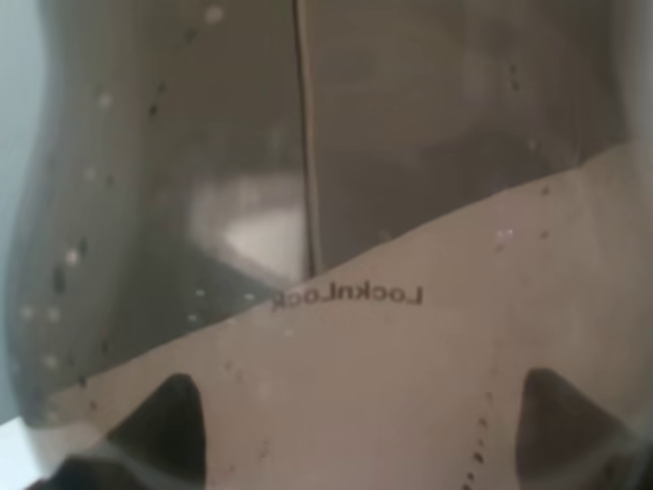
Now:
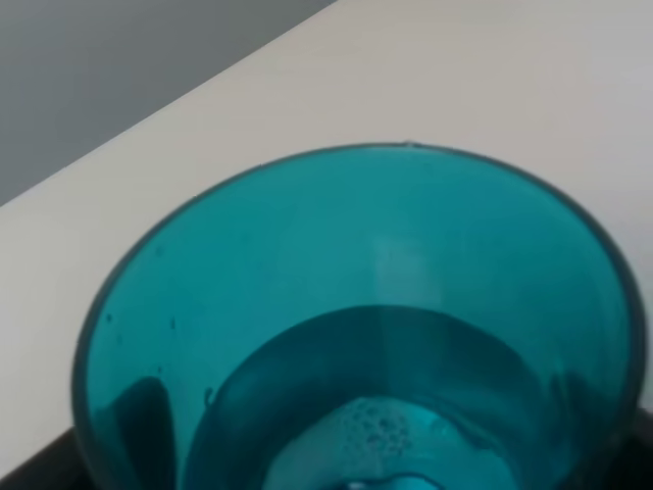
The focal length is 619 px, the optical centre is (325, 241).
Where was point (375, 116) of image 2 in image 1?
out of view
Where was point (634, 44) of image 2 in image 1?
out of view
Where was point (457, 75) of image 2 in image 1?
out of view
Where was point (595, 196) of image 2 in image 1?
out of view
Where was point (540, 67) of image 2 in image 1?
out of view
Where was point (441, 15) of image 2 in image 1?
out of view
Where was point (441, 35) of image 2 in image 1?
out of view
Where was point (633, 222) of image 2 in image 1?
out of view
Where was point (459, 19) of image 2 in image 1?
out of view
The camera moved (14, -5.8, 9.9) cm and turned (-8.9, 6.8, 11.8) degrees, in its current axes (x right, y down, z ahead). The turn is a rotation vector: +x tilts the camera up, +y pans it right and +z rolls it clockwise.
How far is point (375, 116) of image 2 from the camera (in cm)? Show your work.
In image 1: out of view, so can't triangulate
Depth by eye ≈ 27.6 cm
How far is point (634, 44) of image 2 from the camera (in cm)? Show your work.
In image 1: out of view, so can't triangulate
Depth by eye ≈ 29.1 cm
